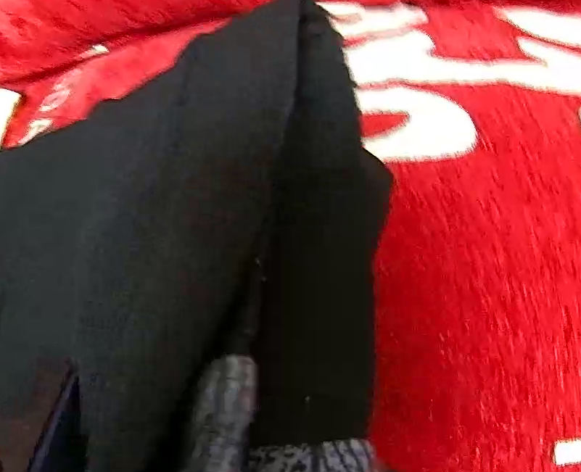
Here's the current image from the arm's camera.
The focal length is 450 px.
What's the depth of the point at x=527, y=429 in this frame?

14.6 centimeters

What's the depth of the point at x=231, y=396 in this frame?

8.6 centimeters

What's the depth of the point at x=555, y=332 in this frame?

16.3 centimeters

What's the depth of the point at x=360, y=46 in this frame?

28.5 centimeters

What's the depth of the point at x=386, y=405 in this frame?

16.2 centimeters

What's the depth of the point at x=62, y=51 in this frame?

35.0 centimeters

